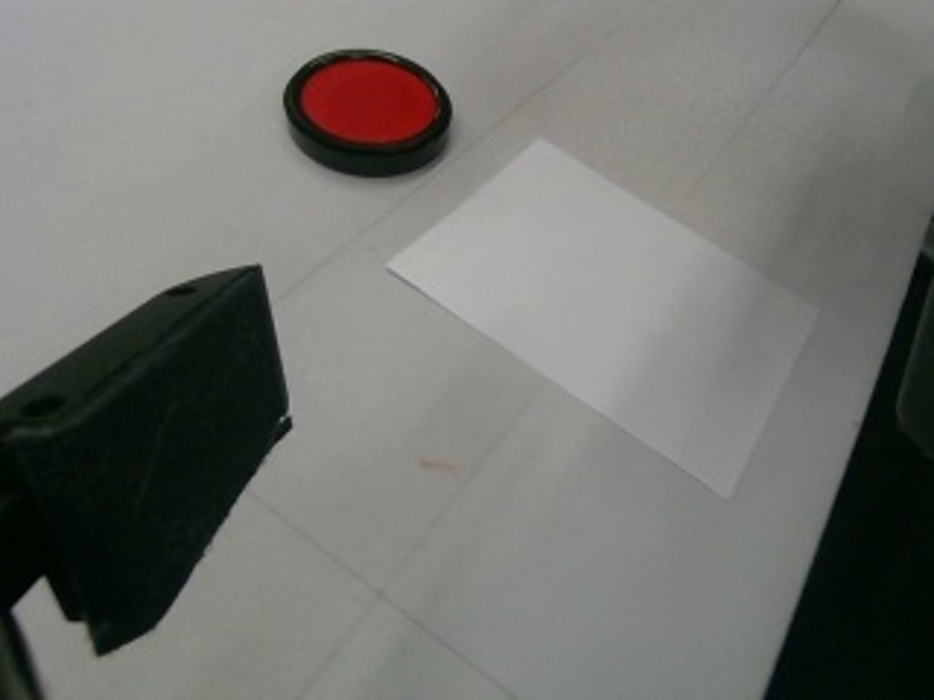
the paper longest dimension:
5.8 inches
